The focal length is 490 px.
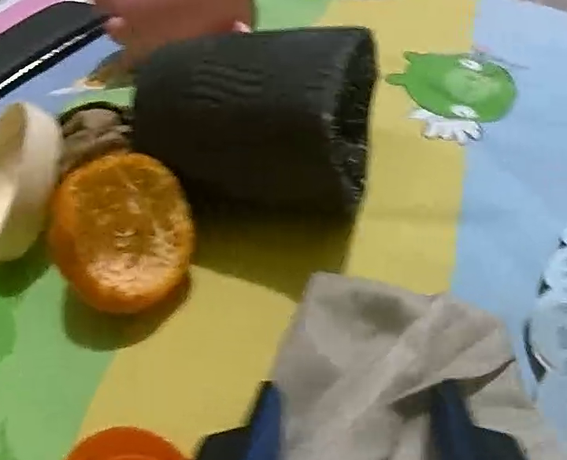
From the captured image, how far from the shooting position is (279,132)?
130mm

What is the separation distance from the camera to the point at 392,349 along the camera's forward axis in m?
0.11

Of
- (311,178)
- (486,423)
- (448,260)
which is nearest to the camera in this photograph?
(486,423)

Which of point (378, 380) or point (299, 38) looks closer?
point (378, 380)

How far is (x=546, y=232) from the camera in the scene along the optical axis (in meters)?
0.16

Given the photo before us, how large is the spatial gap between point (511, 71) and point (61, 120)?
22.8 cm

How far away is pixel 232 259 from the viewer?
0.16 metres

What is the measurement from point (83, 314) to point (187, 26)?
15.5 cm

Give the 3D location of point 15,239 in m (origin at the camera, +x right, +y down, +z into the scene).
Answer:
(-0.095, 0.002, 0.153)

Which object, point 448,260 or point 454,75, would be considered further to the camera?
point 454,75

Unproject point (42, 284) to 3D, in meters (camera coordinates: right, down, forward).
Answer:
(-0.089, 0.018, 0.161)

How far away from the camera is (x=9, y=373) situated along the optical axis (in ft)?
0.45

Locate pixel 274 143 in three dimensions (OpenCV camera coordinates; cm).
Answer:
(-0.3, -2.4, 13.2)

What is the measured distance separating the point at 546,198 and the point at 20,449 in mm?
208

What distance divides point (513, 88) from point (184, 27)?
0.17 metres

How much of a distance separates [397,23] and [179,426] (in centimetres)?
25.9

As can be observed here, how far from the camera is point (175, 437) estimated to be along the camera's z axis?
12.2cm

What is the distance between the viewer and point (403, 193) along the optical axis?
0.586 feet

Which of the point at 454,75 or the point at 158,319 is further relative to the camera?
the point at 454,75

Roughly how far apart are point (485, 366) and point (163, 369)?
0.297ft

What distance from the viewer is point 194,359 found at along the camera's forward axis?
139 millimetres

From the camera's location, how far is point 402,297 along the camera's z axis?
4.72 inches

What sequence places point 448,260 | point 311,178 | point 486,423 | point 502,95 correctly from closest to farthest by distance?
point 486,423, point 311,178, point 448,260, point 502,95
